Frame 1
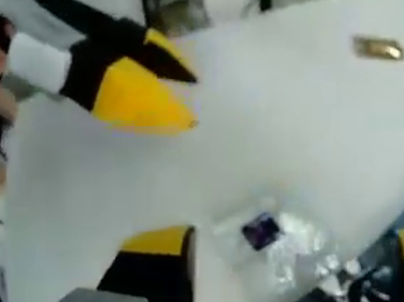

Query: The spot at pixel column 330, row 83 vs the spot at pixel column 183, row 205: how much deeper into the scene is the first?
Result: It's 6.1 centimetres deeper.
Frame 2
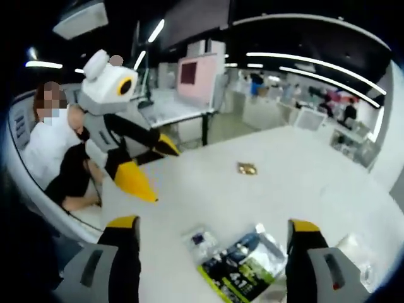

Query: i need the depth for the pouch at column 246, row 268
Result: I'd say 17.2 centimetres.
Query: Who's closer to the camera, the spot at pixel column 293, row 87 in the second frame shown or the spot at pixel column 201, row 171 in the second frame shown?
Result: Pretty sure it's the spot at pixel column 201, row 171 in the second frame shown.
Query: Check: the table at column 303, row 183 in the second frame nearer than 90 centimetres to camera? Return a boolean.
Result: true
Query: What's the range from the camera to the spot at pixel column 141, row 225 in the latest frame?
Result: Approximately 23.8 centimetres.
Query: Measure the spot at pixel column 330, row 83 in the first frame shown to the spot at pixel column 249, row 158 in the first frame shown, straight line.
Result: Close to 12.4 centimetres.
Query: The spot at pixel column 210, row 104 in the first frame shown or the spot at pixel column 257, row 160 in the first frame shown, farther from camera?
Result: The spot at pixel column 210, row 104 in the first frame shown is deeper.
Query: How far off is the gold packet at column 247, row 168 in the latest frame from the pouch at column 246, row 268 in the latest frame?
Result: Roughly 30.9 centimetres.
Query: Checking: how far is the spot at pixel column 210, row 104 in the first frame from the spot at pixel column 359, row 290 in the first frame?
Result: About 20.3 centimetres apart.
